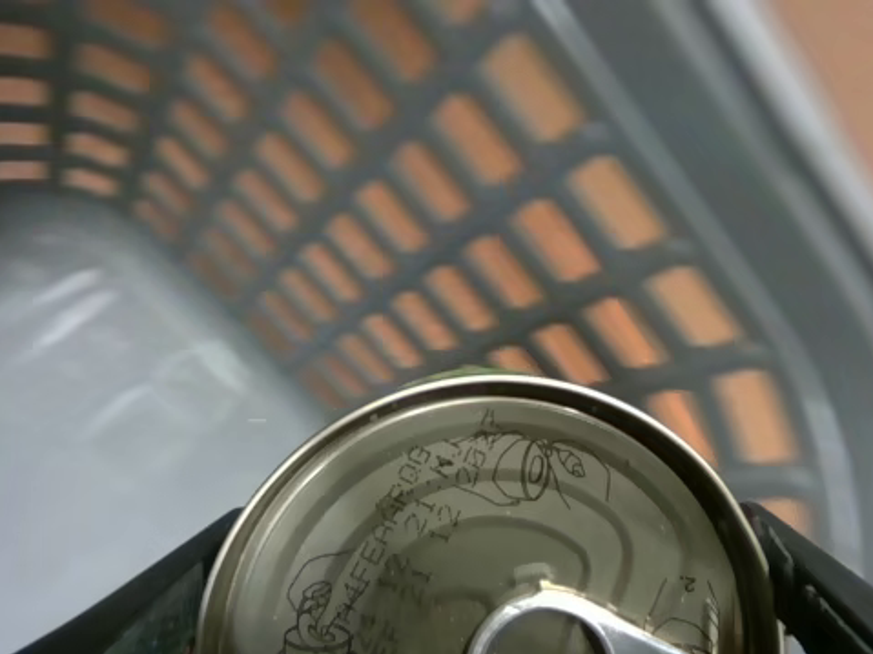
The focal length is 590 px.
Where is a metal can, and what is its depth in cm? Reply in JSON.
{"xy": [496, 485], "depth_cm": 8.2}
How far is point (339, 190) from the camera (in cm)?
20.1
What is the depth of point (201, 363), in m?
0.272
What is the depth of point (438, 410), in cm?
8.4
